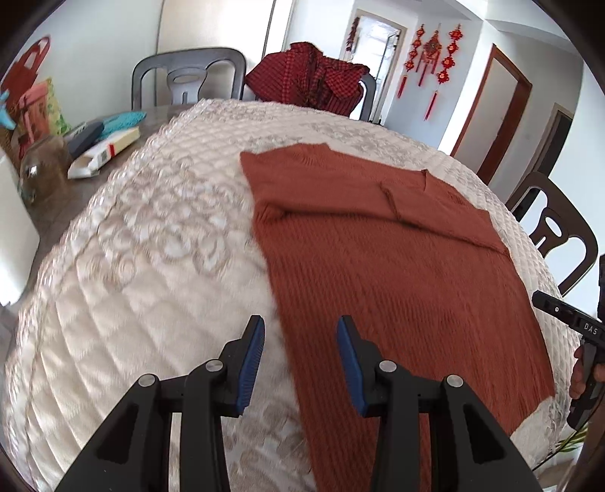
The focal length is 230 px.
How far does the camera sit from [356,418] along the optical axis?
0.10 metres

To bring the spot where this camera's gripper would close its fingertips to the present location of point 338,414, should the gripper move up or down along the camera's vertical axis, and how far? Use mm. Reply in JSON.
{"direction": "down", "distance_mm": 43}

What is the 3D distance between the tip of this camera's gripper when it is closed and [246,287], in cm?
4.2

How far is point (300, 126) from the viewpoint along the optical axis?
15.62 inches

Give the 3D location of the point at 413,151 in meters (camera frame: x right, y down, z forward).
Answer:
(0.271, -0.255, 0.457)

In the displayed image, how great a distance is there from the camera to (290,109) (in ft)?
1.60

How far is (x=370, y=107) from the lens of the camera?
73.3 cm

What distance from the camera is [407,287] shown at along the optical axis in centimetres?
15.7

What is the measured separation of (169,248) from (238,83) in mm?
695

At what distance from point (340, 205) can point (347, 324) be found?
12.7 cm

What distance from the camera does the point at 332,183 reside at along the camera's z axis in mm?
231

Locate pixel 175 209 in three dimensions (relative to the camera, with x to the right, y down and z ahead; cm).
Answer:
(-10.9, -4.6, 18.4)

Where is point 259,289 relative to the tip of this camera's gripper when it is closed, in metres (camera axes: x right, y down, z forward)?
(-0.025, -0.016, 0.019)

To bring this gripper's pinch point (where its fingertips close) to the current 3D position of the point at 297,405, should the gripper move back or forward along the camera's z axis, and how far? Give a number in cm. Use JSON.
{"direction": "back", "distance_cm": 2.7}

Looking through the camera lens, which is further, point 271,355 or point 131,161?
point 131,161

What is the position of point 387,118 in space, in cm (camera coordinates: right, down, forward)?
(134.1, -213.5, 284.6)

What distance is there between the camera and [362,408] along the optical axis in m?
0.06

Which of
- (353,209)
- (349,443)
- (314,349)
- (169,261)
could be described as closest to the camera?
(349,443)

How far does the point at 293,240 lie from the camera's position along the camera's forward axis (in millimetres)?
172

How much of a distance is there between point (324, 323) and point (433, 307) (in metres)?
0.09

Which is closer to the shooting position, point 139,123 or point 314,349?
point 314,349

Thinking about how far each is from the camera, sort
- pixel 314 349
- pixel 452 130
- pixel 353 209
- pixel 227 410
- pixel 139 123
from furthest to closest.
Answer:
pixel 452 130, pixel 139 123, pixel 353 209, pixel 314 349, pixel 227 410

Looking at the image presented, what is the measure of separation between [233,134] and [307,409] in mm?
365

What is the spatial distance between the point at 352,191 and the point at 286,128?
0.767 feet

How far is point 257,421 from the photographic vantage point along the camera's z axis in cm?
9.5

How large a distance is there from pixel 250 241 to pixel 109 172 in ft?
0.80

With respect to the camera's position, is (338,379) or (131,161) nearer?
(338,379)
